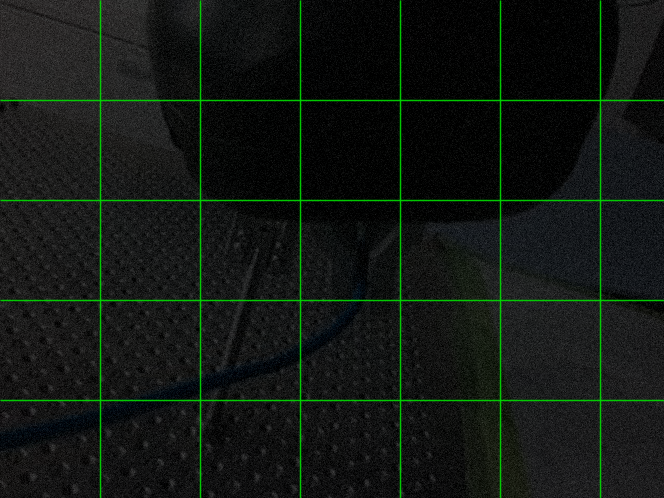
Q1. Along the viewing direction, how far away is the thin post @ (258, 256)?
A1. 306 mm.

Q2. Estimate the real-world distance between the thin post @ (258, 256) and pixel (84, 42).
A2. 1043 mm.

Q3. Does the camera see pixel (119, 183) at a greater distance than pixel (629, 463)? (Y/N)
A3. Y.

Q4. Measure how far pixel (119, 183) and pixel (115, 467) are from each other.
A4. 381 mm.

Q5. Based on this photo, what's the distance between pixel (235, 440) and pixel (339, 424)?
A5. 72 mm.

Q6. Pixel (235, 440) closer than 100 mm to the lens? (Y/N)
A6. N.

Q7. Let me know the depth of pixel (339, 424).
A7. 386 mm.

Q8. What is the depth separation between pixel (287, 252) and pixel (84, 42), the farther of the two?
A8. 872 mm.

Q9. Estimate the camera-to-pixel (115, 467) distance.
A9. 302 mm.

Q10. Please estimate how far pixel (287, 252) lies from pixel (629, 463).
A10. 327 mm.

